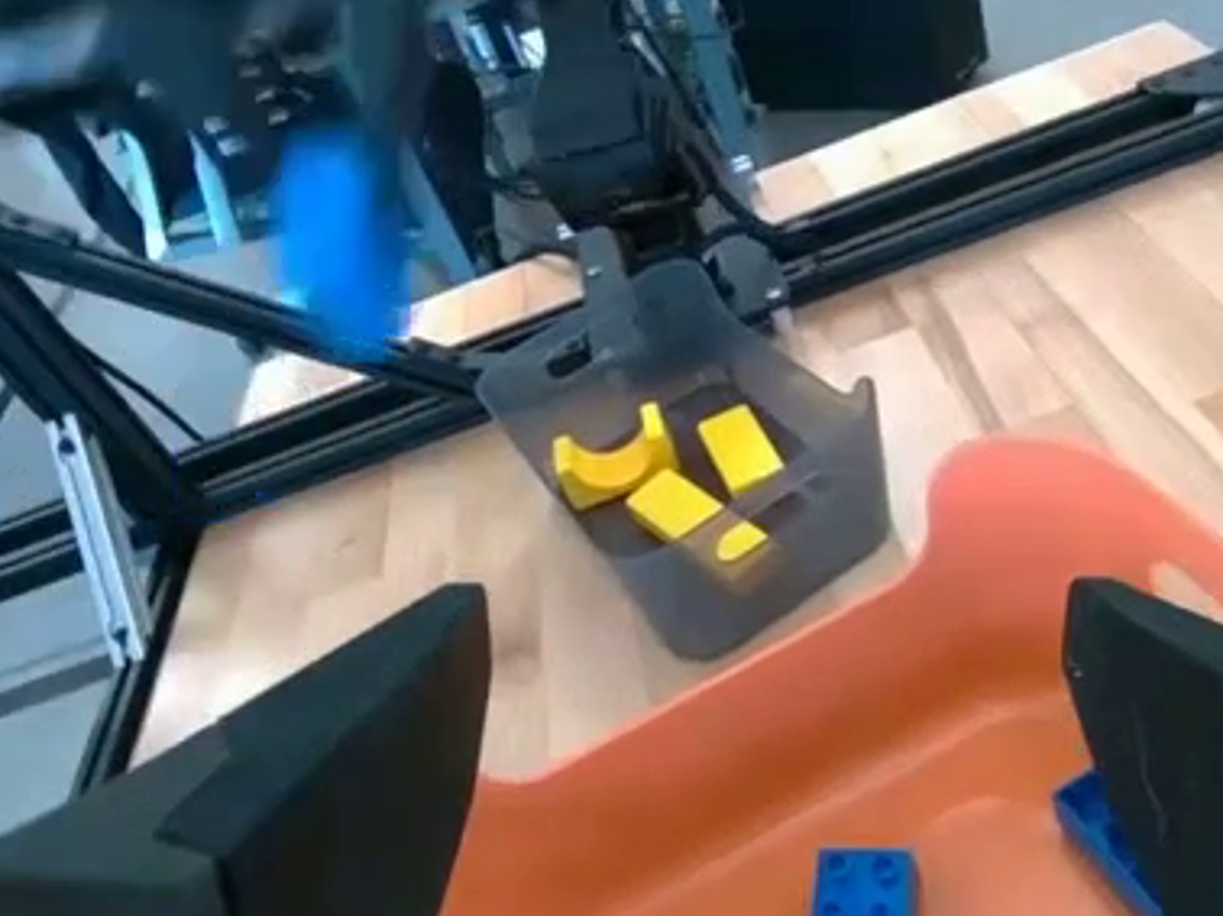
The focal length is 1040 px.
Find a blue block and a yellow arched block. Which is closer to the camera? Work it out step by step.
Blue block: pixel (865, 904), depth ≈ 34.9 cm
Yellow arched block: pixel (600, 474), depth ≈ 55.0 cm
Comparison: 34.9 < 55.0
Answer: blue block
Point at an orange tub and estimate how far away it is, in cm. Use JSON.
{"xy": [884, 733], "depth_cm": 39.5}
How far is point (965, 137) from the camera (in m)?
0.710
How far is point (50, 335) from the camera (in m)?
0.592
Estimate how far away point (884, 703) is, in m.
0.390
